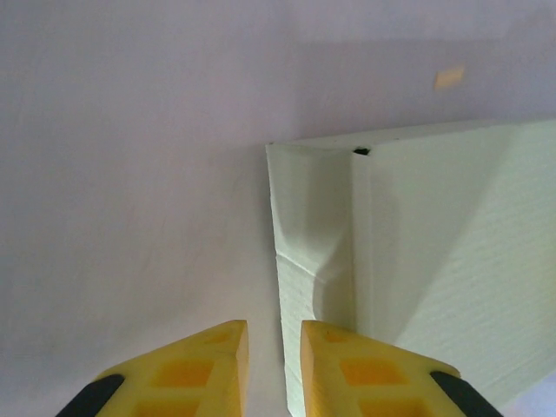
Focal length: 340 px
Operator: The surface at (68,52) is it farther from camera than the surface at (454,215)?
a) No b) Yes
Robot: a) No
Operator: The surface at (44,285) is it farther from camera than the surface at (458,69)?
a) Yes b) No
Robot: b) No
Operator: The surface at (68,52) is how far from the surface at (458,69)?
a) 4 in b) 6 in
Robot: b) 6 in
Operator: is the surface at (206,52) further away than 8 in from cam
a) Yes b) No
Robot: b) No
